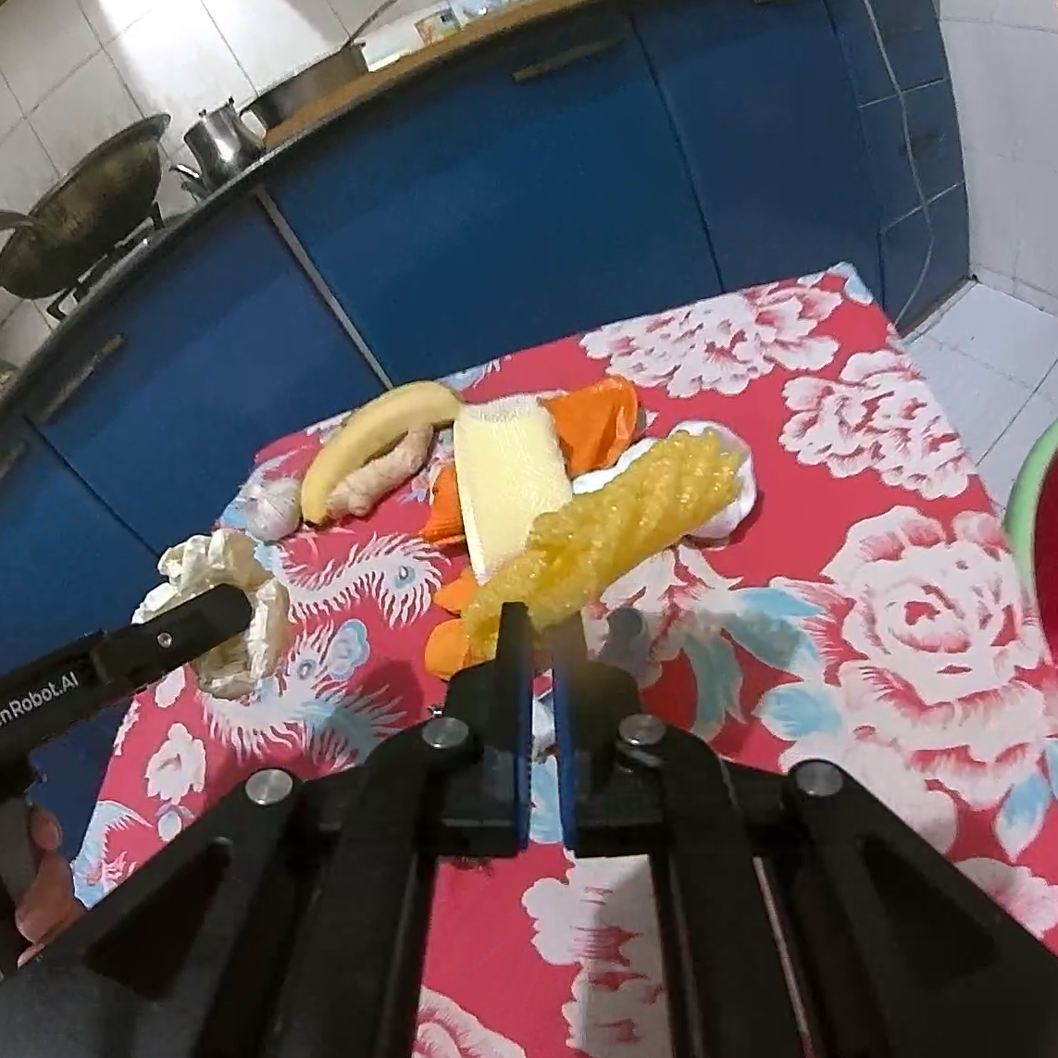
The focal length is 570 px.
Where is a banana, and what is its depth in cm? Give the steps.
Location: (428, 402)
Edge pixels: (301, 496), (443, 385)
Size in pixels = sqrt((443 - 301)^2 + (496 - 385)^2) = 180 px
True size ≈ 13.0 cm
Depth = focal length * true size / size in pixels = 570 * 13.0 / 180 = 41.2 cm
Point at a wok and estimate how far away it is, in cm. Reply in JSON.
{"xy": [108, 192], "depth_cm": 51.7}
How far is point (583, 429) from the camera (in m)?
0.307
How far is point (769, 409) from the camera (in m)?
0.290
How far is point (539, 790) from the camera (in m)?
0.197
